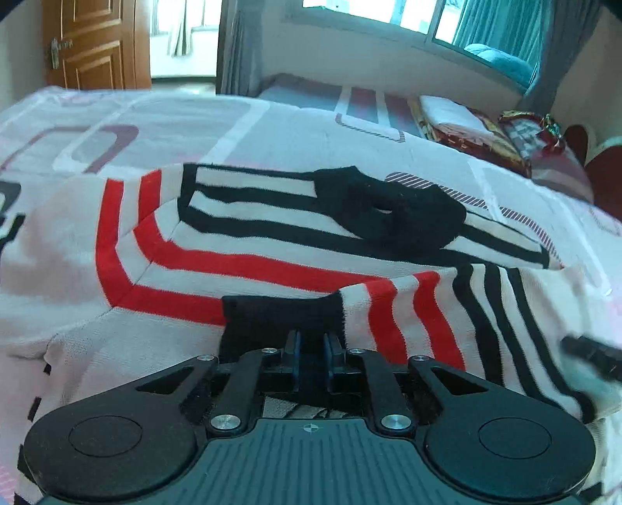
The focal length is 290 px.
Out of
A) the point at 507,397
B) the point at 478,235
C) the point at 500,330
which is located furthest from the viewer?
the point at 478,235

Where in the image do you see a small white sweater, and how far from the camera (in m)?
[248, 248], 0.202 m

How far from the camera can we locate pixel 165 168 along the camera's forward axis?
24.0 cm

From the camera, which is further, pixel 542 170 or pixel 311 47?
pixel 311 47

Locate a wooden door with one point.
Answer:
[97,42]

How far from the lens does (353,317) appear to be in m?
0.167

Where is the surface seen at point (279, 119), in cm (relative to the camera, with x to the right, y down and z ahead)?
(-4.5, -21.1, 36.6)

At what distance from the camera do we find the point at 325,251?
21.5cm

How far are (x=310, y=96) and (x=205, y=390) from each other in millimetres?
1509

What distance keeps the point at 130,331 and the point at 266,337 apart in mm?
82

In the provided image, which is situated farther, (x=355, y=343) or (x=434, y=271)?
(x=434, y=271)

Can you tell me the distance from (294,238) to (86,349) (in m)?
0.162

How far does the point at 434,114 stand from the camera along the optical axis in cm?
111.7

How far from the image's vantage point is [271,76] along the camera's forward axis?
1.490 meters

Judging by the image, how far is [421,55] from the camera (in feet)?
4.274

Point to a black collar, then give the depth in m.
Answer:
[393,209], 0.260 m

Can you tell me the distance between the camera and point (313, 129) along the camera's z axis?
358 millimetres

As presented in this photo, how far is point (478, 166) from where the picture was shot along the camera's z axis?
39.8 cm

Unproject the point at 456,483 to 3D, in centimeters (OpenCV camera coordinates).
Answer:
(2.7, 4.0, 3.9)

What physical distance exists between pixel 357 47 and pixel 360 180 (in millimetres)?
1626
